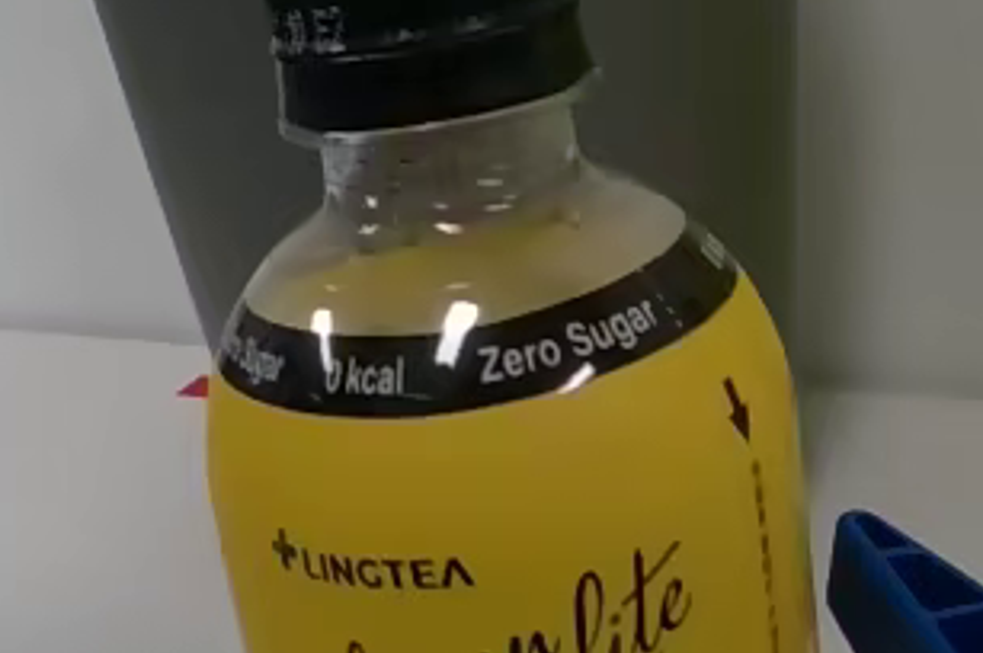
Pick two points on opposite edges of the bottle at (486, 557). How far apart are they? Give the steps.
Actual size ≈ 5.7 cm
Endpoints: (230, 581), (804, 528)
Size in the image = √((804 - 230)² + (581 - 528)²) = 576 px
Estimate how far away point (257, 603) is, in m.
0.122
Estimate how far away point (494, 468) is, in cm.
10.8
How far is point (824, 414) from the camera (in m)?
0.434
